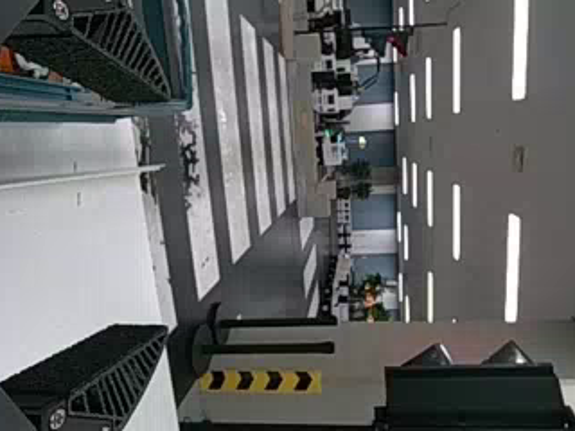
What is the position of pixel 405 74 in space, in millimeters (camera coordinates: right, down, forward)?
(3062, -3665, 9881)

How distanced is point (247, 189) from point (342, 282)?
6.978 m

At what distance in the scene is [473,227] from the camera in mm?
5289

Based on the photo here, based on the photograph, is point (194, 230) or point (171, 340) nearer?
point (171, 340)

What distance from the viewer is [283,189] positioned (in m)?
5.473

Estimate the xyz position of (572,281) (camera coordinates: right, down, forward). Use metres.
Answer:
(2.199, 0.509, 2.840)

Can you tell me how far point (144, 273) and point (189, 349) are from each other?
6.630 feet

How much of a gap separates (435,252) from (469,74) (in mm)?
3865

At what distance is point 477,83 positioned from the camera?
490.4cm

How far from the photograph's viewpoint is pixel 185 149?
2.521 meters

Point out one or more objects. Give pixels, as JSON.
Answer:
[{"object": "crate", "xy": [87, 110]}]

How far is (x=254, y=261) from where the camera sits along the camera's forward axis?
393.8 cm

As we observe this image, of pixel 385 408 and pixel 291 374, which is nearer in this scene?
pixel 385 408

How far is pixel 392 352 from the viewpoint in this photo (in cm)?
263.9

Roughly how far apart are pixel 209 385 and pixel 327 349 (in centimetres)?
82.2

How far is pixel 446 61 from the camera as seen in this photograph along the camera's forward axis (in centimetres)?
644.2

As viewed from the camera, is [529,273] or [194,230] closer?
[194,230]

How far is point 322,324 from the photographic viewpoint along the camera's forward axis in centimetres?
278.3
